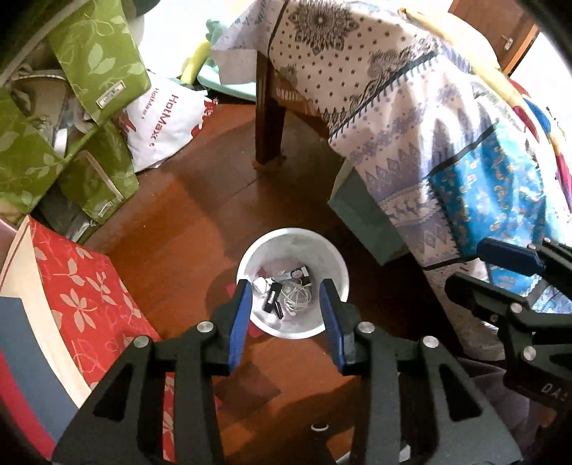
**Question:** The white bin at (292, 282): less than 100 centimeters from camera?
**Answer:** yes

**Question:** Identify the one closer to the camera: the wooden floor at (185, 229) or the surface at (411, 229).
**Answer:** the surface at (411, 229)

**Question:** distance from camera to the surface at (426, 193) in cm?
**Answer:** 21.4 centimeters

**Question:** Which of these two is further from the camera: the surface at (119, 146), the surface at (380, 142)?
**Answer:** the surface at (119, 146)

**Question:** Distance of the surface at (380, 271) from camera < 90 centimeters?
**Answer:** yes

